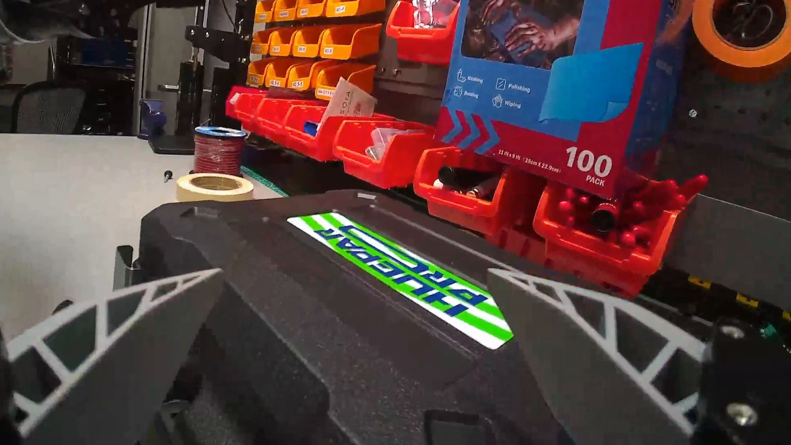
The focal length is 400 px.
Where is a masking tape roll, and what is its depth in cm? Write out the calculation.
Pixel: (201, 185)
Endpoints: (177, 187), (253, 187)
Size in the image = 253 - 177 = 76 px
True size: about 11.3 cm
Distance = focal length * true size / size in the image = 400 * 11.3 / 76 = 59.5 cm
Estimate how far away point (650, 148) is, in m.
0.342
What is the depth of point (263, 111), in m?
0.720
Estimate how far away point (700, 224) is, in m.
0.349
